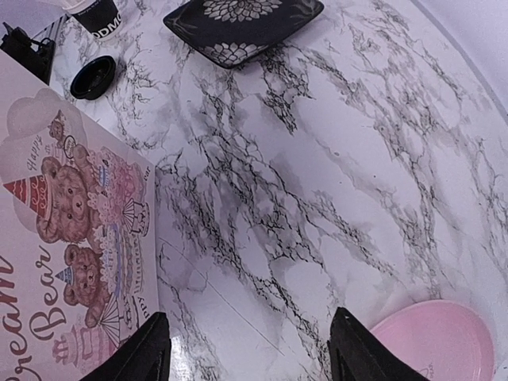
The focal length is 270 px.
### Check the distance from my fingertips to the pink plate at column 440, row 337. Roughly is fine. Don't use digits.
twenty-six centimetres

